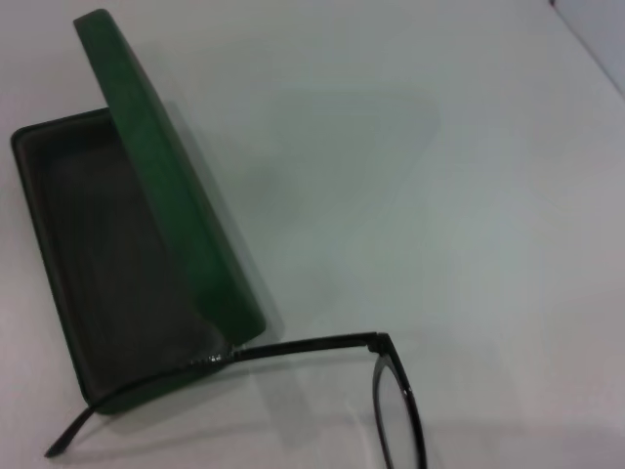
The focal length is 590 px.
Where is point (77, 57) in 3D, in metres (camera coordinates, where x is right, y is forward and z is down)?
(-0.158, 0.392, -0.118)

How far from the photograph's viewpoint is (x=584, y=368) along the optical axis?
32.2cm

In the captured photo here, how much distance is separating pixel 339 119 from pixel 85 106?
0.161 metres

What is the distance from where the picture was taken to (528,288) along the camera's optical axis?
1.130 feet

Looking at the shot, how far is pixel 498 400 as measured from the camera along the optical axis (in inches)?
12.06

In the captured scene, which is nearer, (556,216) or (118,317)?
(118,317)

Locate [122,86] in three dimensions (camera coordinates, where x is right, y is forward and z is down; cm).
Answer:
(-8.3, 25.3, -6.4)

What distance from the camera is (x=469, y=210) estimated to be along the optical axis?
36.9 centimetres

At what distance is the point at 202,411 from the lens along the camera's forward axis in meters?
0.282

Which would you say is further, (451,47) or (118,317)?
(451,47)

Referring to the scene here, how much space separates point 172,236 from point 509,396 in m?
0.193

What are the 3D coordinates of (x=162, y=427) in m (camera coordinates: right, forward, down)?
(-0.072, 0.276, 0.089)

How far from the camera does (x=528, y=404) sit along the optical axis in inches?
12.11

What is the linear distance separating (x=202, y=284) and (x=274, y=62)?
0.772ft

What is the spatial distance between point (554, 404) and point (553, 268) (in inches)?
3.27

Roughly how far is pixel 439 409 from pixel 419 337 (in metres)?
0.039

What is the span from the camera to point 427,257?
0.347 m

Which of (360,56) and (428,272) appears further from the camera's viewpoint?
(360,56)

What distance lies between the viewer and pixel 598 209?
383 mm

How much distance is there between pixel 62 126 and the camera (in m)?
0.351

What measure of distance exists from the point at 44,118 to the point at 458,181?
259mm

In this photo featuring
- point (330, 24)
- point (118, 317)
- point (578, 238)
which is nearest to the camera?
point (118, 317)

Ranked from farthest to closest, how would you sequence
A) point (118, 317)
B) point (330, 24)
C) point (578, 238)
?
point (330, 24)
point (578, 238)
point (118, 317)
